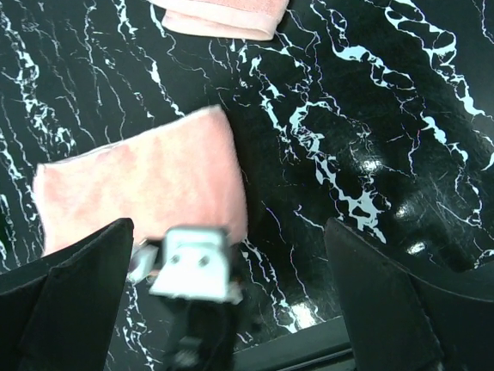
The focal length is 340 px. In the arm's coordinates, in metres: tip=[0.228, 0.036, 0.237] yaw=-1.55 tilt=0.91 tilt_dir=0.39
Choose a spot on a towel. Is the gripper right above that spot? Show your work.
Towel: at (222, 5)
Where the gripper would land: (323, 193)
Gap right in the image ≈ -0.107 m
Gap up in the image ≈ 0.208 m
Image right, in the arm's axes = (cos(yaw), sin(yaw)) = (cos(-1.55), sin(-1.55)) = (0.021, -1.000)
Image up, in the arm's axes = (-sin(yaw), cos(yaw)) = (1.000, 0.021)
Move = gap right × image right + gap up × image up = -0.107 × (0.021, -1.000) + 0.208 × (1.000, 0.021) = (0.206, 0.111) m
New position = tip + move = (0.228, 0.036) + (0.206, 0.111) = (0.434, 0.147) m
Length of the move = √(0.206² + 0.111²) = 0.234 m
Lined up (within 0.02 m)? 0.234 ≥ 0.02, so no
